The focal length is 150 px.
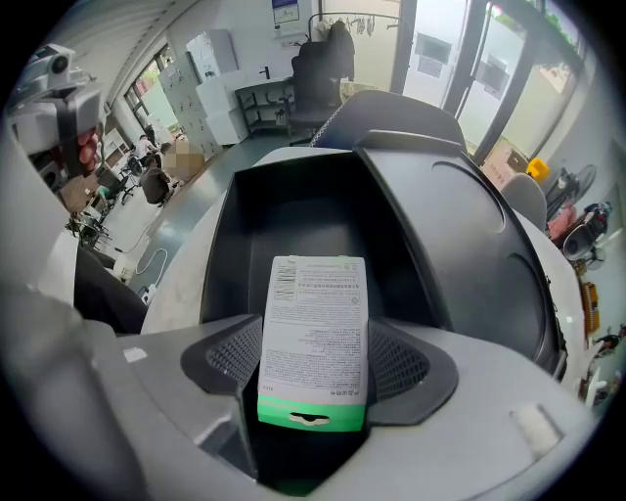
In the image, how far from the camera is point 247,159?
1.60m

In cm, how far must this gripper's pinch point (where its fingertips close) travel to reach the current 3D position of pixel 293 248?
6.1

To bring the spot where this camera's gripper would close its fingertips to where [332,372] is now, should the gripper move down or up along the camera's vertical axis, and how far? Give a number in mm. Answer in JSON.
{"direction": "down", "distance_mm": 30}

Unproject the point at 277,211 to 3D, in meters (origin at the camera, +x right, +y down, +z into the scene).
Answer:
(-0.041, -0.037, 0.159)

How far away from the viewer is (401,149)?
0.12m

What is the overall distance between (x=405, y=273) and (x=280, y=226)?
120 mm

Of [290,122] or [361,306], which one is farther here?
[290,122]

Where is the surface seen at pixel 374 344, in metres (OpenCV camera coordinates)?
(0.036, 0.060, 0.076)

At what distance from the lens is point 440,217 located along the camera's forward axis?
0.254ft

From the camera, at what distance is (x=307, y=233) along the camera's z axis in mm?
145

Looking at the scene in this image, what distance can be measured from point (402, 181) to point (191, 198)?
207.3cm

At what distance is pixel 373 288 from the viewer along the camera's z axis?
0.11 metres

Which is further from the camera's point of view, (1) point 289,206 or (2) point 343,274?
(1) point 289,206

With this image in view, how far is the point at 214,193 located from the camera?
1.38 metres

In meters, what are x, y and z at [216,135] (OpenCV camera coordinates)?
(-1.555, -1.753, 1.778)

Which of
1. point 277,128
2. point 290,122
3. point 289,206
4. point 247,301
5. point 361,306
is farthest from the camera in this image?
point 277,128

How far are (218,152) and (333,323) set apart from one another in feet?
9.83

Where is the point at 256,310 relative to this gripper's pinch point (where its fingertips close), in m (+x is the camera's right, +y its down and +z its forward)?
(-0.041, 0.002, 0.007)

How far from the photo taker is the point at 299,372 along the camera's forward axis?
0.08 m

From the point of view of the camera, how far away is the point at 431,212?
0.08 m

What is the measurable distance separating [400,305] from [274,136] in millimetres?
2425

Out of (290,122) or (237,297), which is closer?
(237,297)

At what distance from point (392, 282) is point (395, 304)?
0.053 feet

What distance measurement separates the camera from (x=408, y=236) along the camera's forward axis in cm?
7.6

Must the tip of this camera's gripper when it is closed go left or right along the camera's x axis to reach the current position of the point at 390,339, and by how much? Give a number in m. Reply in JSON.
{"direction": "right", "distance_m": 0.045}

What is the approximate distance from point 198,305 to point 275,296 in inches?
3.54

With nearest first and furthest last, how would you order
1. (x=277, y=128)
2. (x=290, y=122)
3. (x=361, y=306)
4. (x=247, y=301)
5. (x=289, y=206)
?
(x=361, y=306) < (x=247, y=301) < (x=289, y=206) < (x=290, y=122) < (x=277, y=128)
